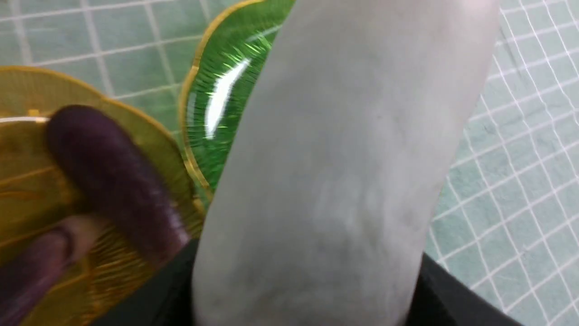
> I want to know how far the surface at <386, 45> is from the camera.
9.1 cm
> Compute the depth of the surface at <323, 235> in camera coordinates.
8.2 cm
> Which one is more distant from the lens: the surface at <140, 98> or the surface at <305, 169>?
the surface at <140, 98>
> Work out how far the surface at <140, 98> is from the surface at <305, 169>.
27.8 cm
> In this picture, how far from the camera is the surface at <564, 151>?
51.2 cm
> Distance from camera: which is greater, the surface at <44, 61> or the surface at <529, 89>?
the surface at <529, 89>
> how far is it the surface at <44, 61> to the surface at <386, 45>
30.6 cm
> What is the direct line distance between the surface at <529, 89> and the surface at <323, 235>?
53.3 cm
